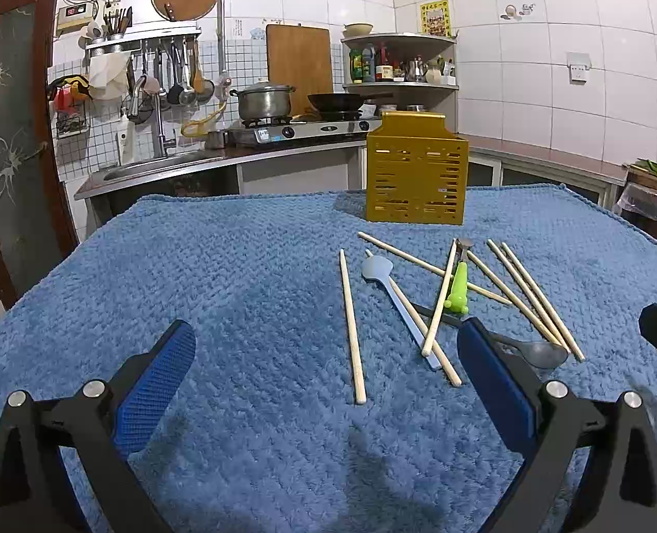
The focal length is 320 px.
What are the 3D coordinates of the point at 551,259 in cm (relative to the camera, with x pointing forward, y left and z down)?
(34.3, -29.1, -0.2)

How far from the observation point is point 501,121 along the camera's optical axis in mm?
1556

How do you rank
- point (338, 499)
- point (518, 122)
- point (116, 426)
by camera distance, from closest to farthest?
1. point (116, 426)
2. point (338, 499)
3. point (518, 122)

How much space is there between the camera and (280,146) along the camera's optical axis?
3.979ft

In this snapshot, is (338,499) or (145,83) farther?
(145,83)

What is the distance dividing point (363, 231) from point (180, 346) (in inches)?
14.30

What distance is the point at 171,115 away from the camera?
1.306m

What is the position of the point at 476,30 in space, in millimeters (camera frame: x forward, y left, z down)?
(1393, -928, -1408)

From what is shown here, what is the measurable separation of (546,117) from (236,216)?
1727 millimetres

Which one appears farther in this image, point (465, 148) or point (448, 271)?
point (465, 148)

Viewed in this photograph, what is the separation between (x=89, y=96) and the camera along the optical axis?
0.959 m

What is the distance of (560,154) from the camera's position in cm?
118.1

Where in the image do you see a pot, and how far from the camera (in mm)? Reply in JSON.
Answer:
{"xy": [262, 99], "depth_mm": 1221}

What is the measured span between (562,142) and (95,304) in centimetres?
195.6

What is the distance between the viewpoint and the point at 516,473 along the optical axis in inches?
5.12

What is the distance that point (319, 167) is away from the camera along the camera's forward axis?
137.4cm

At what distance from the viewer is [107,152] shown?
1214 mm

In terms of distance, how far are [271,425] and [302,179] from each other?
4.139 feet
